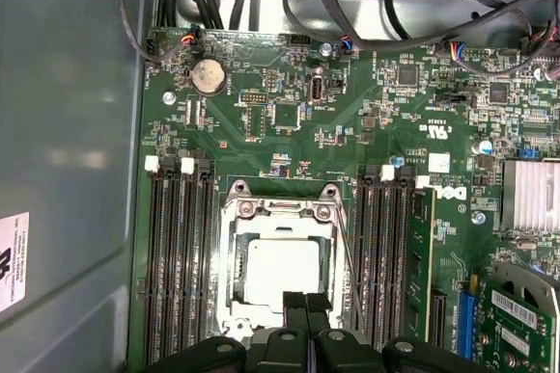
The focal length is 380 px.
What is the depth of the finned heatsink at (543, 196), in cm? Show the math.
Actual span ≈ 4.2 cm
Opposite edges: (543, 231), (545, 162)
Span in the image = √((545 - 543)² + (231 - 162)²) = 69 px
Distance = focal length · actual span / span in the image = 380 · 4.2 / 69 = 23.1 cm
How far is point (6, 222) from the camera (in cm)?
12.1
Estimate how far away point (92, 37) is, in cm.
17.3
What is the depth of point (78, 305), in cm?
17.2
